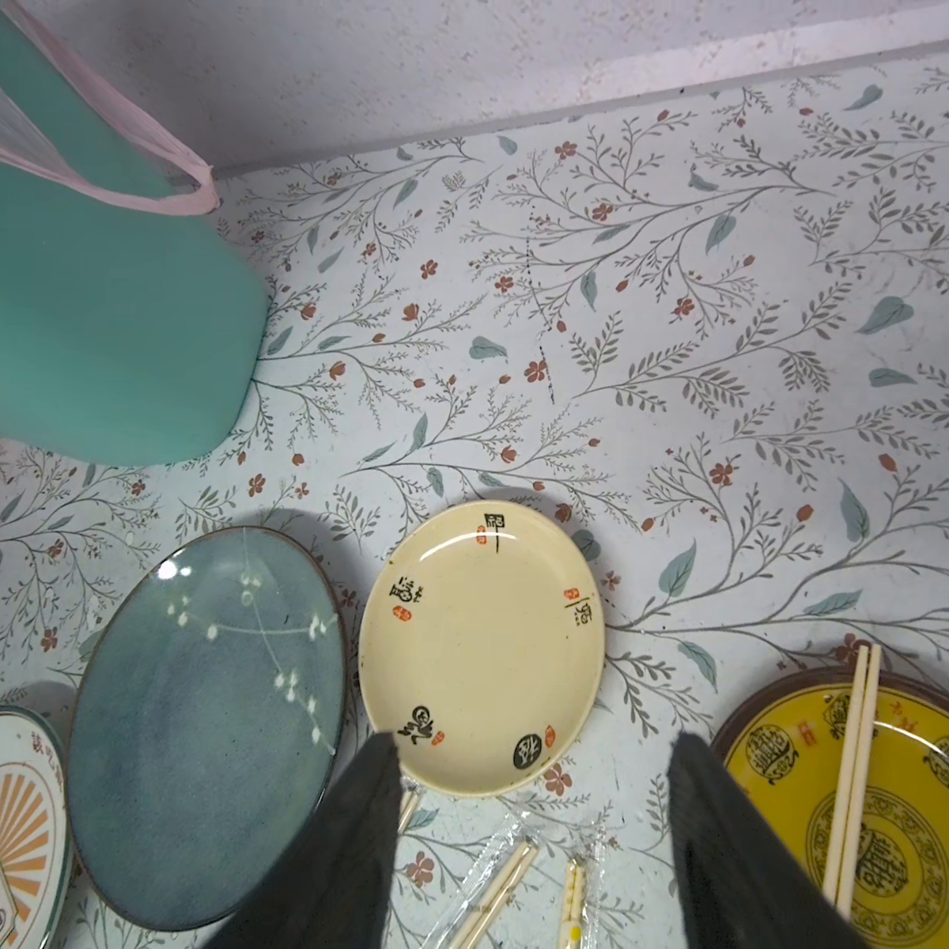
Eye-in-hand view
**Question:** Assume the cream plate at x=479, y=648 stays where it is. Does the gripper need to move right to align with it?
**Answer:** no

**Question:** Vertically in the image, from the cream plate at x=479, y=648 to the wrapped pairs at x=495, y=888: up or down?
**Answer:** down

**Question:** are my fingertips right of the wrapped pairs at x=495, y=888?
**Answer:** yes

